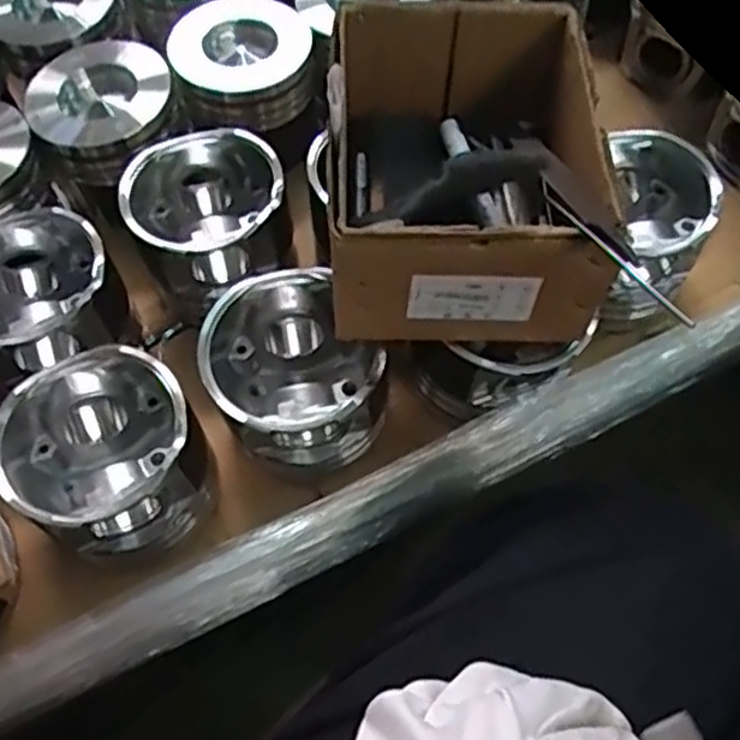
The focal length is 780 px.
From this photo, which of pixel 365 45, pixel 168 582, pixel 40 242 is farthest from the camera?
pixel 40 242

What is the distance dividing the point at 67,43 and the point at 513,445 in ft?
1.558

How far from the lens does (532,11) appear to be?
0.481 m

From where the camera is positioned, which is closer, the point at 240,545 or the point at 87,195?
the point at 240,545

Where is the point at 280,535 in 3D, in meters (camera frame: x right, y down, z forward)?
(-0.053, 0.098, 0.463)

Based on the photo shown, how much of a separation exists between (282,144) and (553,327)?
31.3 centimetres

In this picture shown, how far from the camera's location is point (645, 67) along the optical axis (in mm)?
691

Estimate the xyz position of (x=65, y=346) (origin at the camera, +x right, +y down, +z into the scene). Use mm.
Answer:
(-208, -16, 532)

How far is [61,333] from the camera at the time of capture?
521mm

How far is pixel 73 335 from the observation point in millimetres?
508

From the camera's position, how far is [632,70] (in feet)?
2.296

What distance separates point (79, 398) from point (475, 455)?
24.9 cm

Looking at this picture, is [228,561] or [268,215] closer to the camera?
[228,561]

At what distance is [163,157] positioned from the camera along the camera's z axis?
56.1cm

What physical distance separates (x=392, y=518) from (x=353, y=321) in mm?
134

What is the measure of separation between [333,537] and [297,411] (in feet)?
0.286

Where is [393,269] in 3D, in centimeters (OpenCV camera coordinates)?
(1.2, -5.2, 40.5)

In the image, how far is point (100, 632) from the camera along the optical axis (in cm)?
43.5

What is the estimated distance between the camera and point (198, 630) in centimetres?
47.8

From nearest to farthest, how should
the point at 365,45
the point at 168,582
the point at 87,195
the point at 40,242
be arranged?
the point at 168,582, the point at 365,45, the point at 40,242, the point at 87,195

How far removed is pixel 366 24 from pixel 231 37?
19.1cm

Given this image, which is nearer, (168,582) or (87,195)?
(168,582)

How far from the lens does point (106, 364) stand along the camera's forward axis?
0.483 metres
